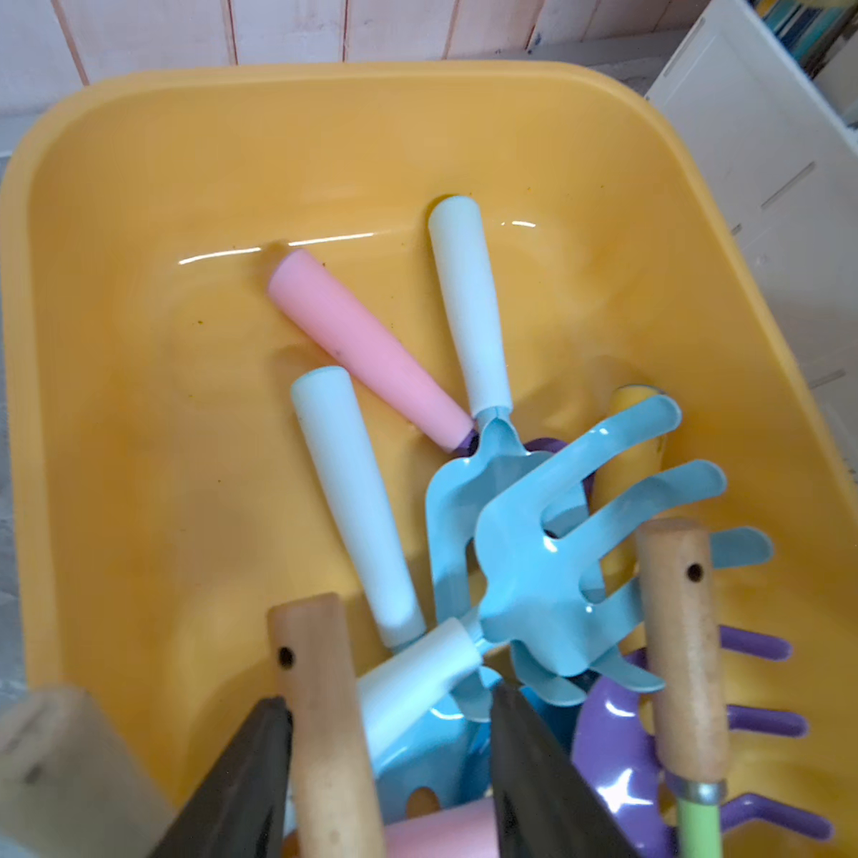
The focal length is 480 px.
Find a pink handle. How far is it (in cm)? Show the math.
Pixel: (317, 302)
Endpoints: (278, 266), (466, 441)
Apparent size = √((466 − 278)² + (441 − 266)²) = 257 px
Physical size ≈ 9.4 cm
Distance from the camera = focal length × physical size ÷ apparent size = 480 × 9.4 ÷ 257 = 17.6 cm
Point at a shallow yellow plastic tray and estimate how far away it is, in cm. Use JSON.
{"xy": [174, 171], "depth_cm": 16.0}
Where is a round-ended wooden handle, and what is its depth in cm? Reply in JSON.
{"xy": [675, 570], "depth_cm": 14.7}
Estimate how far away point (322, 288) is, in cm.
18.1
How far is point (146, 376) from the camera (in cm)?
17.8
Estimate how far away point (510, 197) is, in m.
0.22
